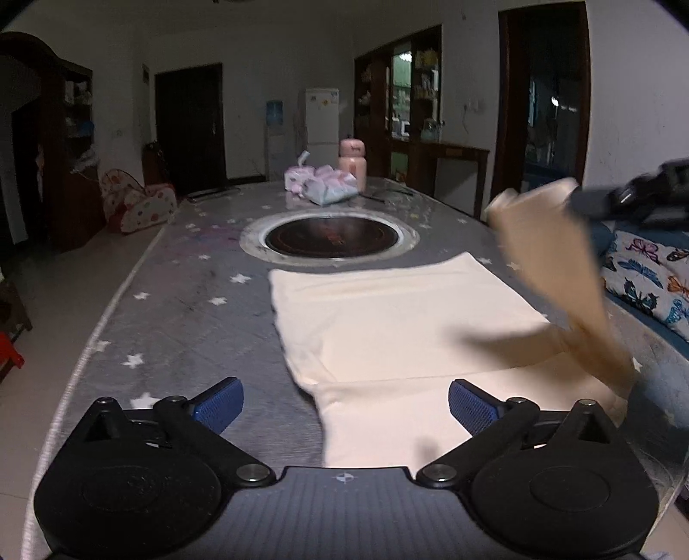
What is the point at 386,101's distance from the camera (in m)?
3.91

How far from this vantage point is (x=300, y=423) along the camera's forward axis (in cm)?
21.3

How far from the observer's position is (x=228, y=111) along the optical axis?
12.657 ft

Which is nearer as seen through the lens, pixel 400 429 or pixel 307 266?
pixel 400 429

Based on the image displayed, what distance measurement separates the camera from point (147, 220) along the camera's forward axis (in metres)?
2.77

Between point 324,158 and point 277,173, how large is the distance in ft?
2.52

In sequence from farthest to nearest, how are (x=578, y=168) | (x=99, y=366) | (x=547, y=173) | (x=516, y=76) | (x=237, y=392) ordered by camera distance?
(x=547, y=173), (x=516, y=76), (x=578, y=168), (x=99, y=366), (x=237, y=392)

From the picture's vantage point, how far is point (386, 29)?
9.916 ft

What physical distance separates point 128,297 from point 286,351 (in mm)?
271

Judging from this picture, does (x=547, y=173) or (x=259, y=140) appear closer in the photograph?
(x=547, y=173)

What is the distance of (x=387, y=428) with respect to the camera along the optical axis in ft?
0.62

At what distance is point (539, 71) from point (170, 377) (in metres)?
4.18

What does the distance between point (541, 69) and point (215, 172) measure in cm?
458.9

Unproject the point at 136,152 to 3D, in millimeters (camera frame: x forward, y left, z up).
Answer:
(3068, 2647, 1890)

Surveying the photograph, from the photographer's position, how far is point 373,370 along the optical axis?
25.3cm

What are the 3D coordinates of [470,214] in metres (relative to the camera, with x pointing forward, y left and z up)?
(2.699, -1.127, 0.807)

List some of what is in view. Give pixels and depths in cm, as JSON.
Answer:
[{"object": "worktop", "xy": [181, 293], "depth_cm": 37.2}, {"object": "cream shirt", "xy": [401, 319], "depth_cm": 31.6}]

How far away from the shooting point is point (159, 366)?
0.834ft
